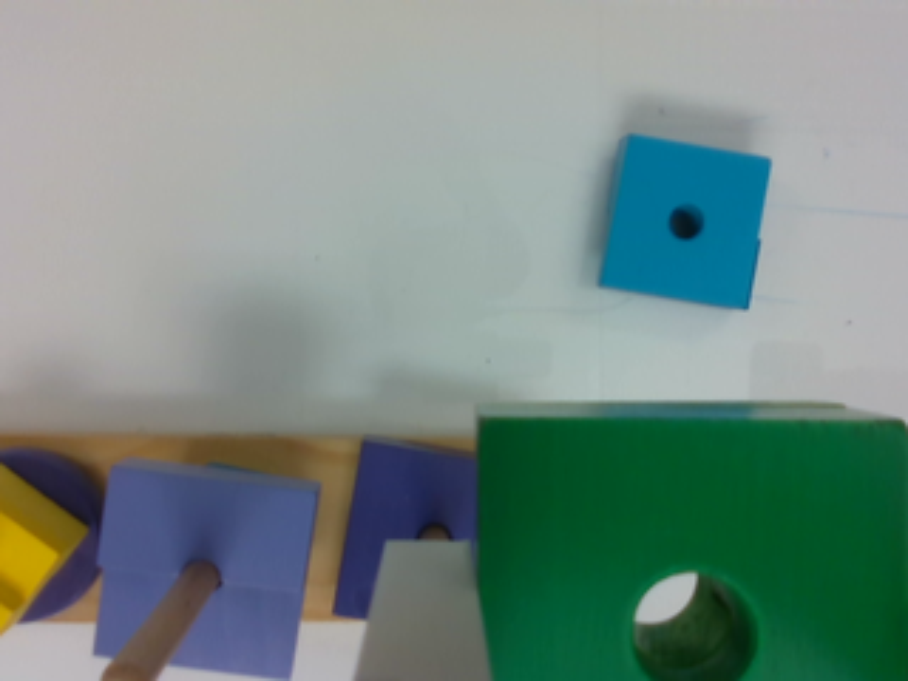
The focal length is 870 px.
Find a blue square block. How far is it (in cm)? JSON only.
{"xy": [685, 202], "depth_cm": 39.9}
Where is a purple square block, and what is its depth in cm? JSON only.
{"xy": [415, 489], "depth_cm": 38.3}
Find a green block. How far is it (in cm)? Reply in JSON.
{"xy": [773, 500], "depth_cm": 10.7}
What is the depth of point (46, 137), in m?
0.41
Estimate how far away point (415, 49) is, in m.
0.41
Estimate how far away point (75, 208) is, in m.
0.41
